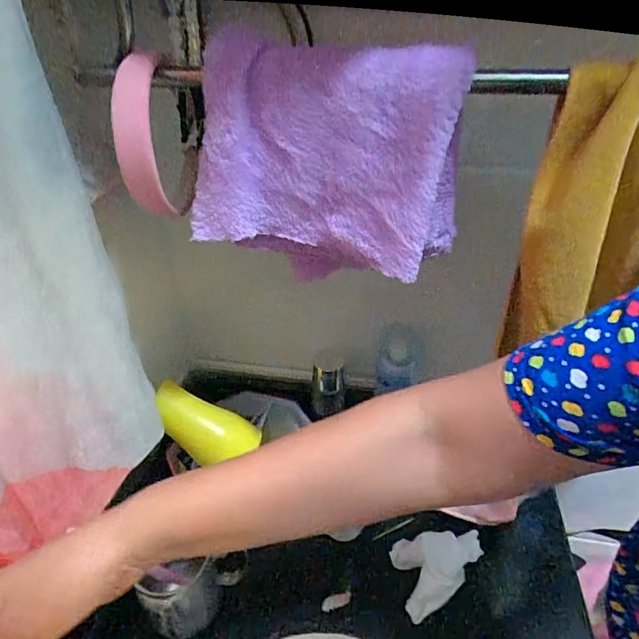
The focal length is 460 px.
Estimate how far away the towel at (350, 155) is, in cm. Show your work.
Edge pixels: (200, 155), (456, 155)
Actual size ≈ 19.0 cm
Size in the image = 456 - 200 = 256 px
Depth = focal length · actual size / size in the image = 460 · 19.0 / 256 = 34.1 cm
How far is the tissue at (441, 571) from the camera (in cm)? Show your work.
Edge pixels: (390, 560), (478, 533)
Actual size ≈ 10.6 cm
Size in the image = √((478 - 390)² + (560 - 533)²) = 92 px
Depth = focal length · actual size / size in the image = 460 · 10.6 / 92 = 53.0 cm
